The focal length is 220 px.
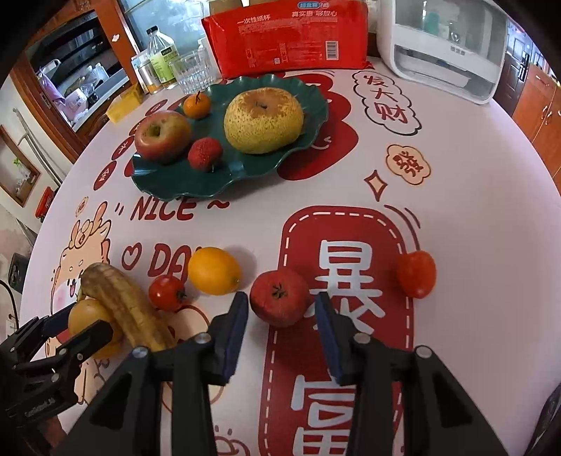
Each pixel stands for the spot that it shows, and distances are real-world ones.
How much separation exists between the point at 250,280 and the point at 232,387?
3.05 inches

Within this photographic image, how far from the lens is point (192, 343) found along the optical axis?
0.238 feet

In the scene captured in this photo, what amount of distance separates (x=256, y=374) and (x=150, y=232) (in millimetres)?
161

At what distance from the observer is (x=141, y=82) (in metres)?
0.403

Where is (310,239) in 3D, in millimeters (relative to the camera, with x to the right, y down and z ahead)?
(21, -1, 155)

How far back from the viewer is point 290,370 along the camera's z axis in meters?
0.118

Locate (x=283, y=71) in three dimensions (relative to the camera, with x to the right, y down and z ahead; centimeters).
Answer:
(0.5, -32.3, 31.2)

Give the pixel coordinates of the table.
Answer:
(473, 218)

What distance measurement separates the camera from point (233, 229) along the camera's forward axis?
16.9 cm

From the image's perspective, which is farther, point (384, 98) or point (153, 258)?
point (384, 98)

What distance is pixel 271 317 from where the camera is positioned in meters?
0.111

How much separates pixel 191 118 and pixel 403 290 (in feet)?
1.036

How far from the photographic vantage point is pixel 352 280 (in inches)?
5.41

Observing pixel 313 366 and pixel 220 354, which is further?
pixel 313 366

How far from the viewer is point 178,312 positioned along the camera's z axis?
145mm

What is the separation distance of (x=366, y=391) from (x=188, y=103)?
0.332 m

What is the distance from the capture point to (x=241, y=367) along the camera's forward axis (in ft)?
0.400

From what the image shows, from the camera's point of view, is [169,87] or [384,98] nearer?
[384,98]

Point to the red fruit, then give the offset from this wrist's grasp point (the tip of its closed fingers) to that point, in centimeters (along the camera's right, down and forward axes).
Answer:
(279,298), offset (-0.2, -0.7, -2.0)
